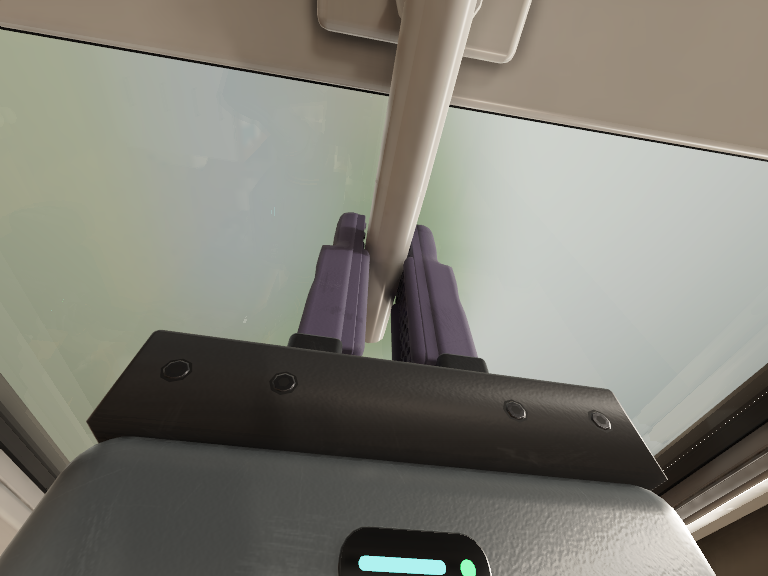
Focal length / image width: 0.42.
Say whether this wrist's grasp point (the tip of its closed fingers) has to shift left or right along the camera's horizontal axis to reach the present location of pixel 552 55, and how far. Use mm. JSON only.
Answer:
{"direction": "right", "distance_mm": 64}

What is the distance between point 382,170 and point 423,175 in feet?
0.041

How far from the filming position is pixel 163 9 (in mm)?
118

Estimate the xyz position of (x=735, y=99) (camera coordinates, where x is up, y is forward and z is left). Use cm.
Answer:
(7.6, 14.0, -14.3)

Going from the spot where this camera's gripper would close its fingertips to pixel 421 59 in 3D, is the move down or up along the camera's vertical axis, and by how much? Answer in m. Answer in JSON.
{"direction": "up", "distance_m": 0.039}

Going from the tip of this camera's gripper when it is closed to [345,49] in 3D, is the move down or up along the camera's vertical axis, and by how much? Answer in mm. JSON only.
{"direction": "up", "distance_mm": 69}

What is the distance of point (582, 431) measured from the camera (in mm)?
65

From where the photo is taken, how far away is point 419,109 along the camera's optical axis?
0.304ft

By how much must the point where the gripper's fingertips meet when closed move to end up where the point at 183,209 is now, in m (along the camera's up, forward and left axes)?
(0.041, 0.105, 0.149)

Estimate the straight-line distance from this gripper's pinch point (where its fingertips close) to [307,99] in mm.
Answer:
128

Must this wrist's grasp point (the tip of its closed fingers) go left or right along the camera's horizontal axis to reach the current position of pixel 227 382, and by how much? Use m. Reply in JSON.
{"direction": "left", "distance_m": 0.025}

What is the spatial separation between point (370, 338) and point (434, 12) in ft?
0.365

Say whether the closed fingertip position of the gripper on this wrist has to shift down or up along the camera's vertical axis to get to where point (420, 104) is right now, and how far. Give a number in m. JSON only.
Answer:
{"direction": "up", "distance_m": 0.031}

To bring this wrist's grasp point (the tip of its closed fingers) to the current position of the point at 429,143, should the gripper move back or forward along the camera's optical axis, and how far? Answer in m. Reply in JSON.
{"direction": "back", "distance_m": 0.054}

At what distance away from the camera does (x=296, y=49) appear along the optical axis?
0.412ft

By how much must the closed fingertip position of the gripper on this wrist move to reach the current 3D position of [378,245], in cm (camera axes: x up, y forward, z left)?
(-0.3, -3.3, 0.1)

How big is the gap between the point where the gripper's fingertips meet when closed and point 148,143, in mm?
190

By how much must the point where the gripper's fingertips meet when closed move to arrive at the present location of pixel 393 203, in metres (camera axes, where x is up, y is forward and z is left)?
(0.009, -0.044, -0.004)

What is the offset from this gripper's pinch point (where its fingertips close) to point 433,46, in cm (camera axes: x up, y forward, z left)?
(4.1, -6.8, -1.3)

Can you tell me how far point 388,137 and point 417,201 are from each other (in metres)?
0.021
